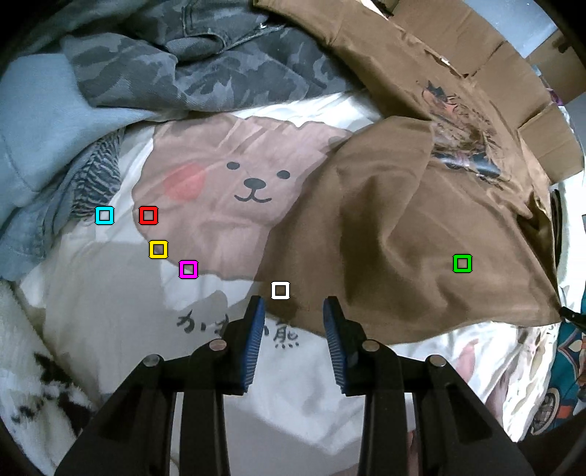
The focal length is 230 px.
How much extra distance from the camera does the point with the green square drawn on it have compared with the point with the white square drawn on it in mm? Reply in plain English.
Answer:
Measured from the camera, the point with the green square drawn on it sits behind the point with the white square drawn on it by 26 mm.
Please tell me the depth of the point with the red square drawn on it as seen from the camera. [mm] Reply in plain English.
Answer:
Looking through the camera, the point with the red square drawn on it is about 160 mm away.
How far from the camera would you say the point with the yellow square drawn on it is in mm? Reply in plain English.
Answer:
The distance from the camera to the point with the yellow square drawn on it comes out to 158 mm.
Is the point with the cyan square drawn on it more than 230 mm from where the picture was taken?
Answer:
No
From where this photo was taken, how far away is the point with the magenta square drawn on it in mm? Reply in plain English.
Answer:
The point with the magenta square drawn on it sits 161 mm from the camera.
